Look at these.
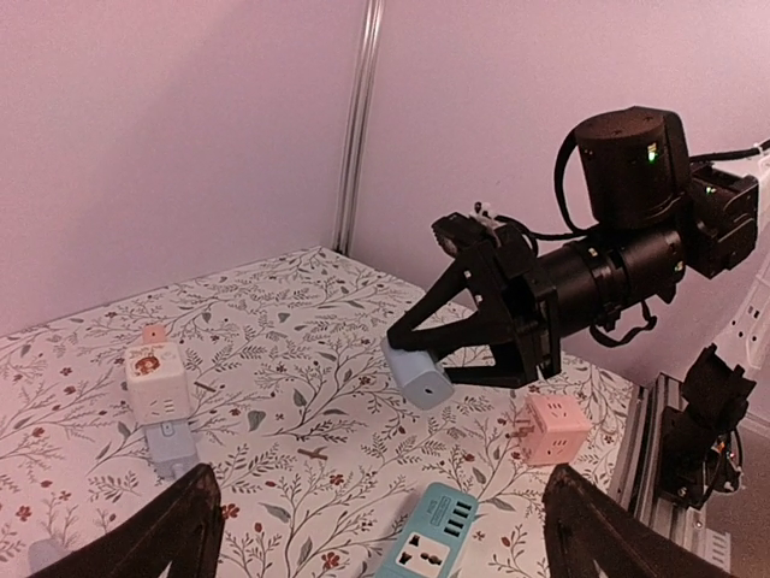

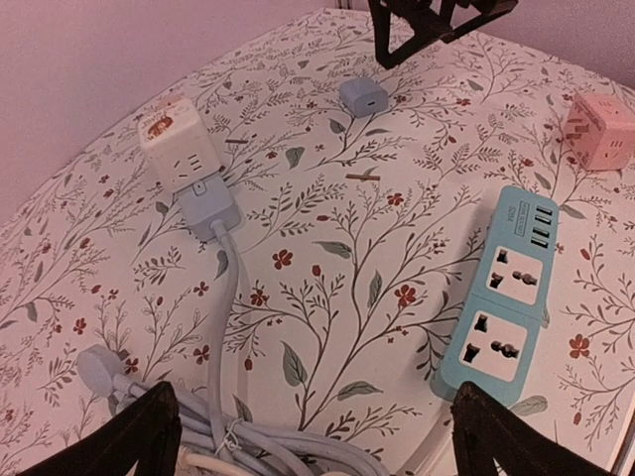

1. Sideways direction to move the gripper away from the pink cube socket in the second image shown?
left
